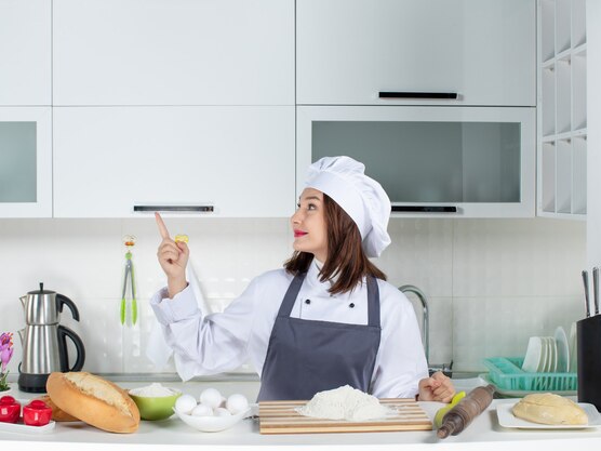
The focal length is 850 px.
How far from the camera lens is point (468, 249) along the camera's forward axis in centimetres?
315

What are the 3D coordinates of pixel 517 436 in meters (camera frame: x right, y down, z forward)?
(0.36, 0.35, 1.43)

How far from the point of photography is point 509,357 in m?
3.09

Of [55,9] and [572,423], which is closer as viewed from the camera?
[572,423]

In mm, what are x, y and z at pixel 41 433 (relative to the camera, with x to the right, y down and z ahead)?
(-425, 341, 1393)

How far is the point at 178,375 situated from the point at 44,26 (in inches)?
50.1

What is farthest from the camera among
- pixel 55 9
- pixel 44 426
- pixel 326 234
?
pixel 55 9

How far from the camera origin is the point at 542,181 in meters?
2.75

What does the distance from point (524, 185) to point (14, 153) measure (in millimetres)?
1658

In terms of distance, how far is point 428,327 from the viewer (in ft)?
10.2

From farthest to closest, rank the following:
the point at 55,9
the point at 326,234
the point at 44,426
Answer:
the point at 55,9
the point at 326,234
the point at 44,426

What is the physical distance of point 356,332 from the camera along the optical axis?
213 cm

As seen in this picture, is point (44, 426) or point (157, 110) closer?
point (44, 426)

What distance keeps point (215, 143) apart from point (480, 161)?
34.2 inches

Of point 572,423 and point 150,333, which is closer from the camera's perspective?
point 572,423

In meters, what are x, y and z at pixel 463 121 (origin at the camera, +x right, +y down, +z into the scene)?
(0.53, -0.34, 2.77)

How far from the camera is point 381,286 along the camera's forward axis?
7.38ft

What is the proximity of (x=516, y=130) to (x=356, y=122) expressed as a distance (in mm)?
530

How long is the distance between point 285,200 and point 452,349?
0.93 meters

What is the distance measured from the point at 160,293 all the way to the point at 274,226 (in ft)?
3.89

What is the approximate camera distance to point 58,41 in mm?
2688

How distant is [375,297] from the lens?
2202 millimetres

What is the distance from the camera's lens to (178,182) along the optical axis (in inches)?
106
